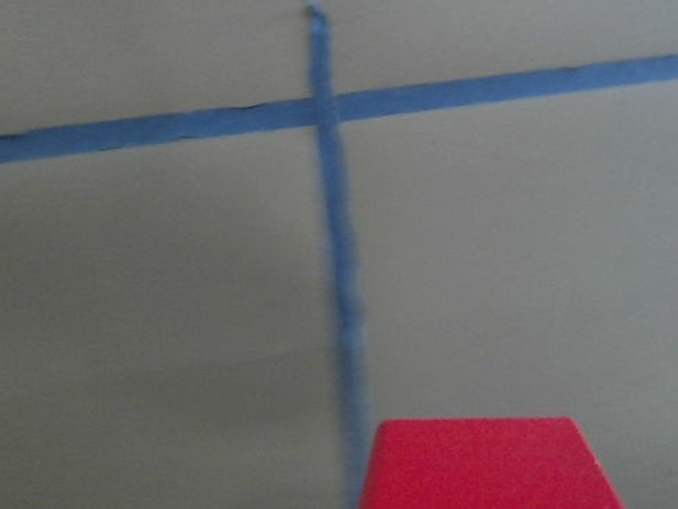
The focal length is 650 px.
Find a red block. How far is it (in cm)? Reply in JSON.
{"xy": [442, 476], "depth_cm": 13.0}
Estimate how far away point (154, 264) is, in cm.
22.1
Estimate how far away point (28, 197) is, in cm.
21.4
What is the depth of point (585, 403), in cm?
24.9
